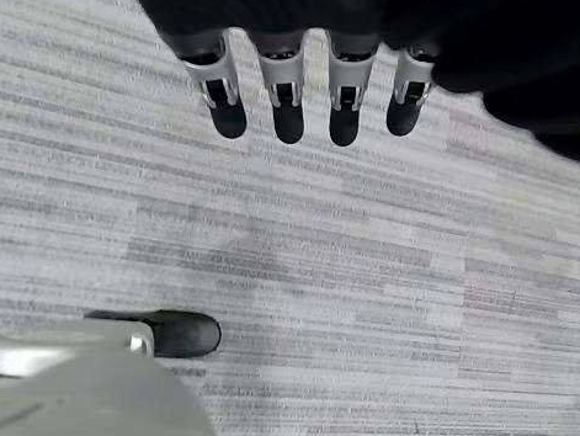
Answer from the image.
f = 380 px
Looking at the spot at (62, 399) and the spot at (506, 86), what sits nearer the lens is the spot at (506, 86).
In terms of distance to the camera, between the spot at (442, 336) and the spot at (97, 161) the larger belongs to the spot at (442, 336).
From the spot at (40, 106) to the spot at (395, 431) it is 787 millimeters.
The z-distance from the camera to the spot at (147, 271) is 620 millimeters.
In the real scene, the spot at (506, 86) and the spot at (442, 336) are separated by 753 millimeters, point to point.
Seen from the camera, the spot at (40, 106) lies at a depth of 623 millimeters.
The spot at (395, 431) sits 684 millimeters from the camera.
